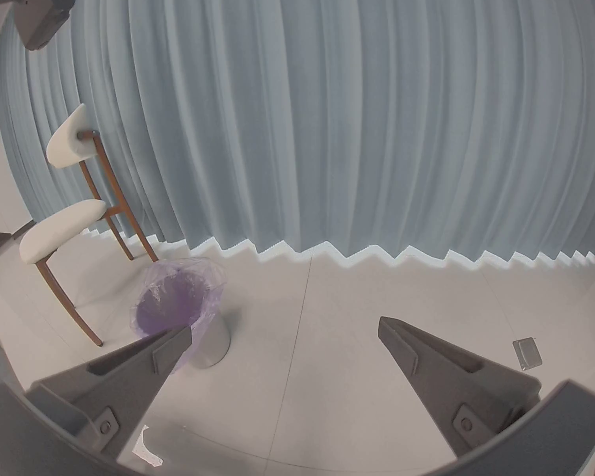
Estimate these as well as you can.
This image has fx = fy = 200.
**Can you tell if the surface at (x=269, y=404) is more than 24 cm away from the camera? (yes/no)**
yes

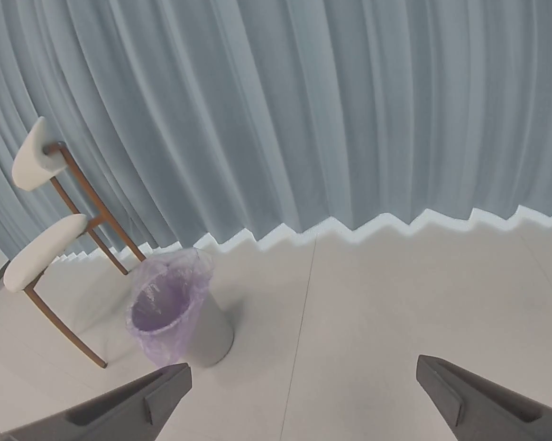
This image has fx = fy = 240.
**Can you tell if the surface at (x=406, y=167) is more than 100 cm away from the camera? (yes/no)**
no

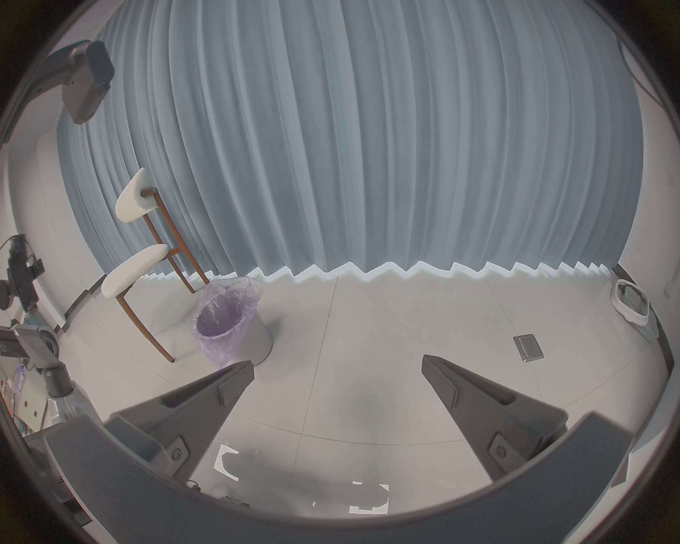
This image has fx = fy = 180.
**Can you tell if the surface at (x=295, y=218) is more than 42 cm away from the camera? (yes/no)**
yes

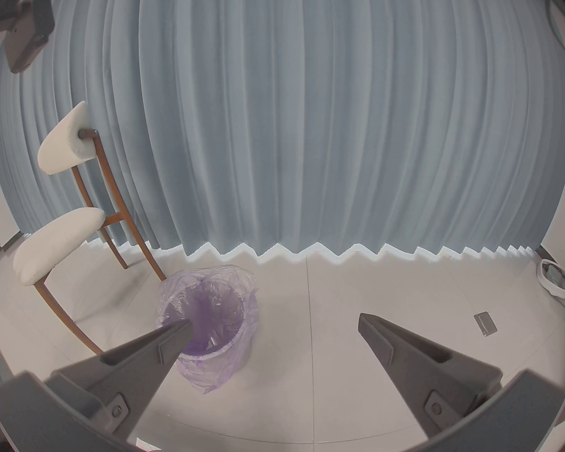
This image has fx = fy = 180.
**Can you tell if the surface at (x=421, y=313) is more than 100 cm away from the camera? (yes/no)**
no

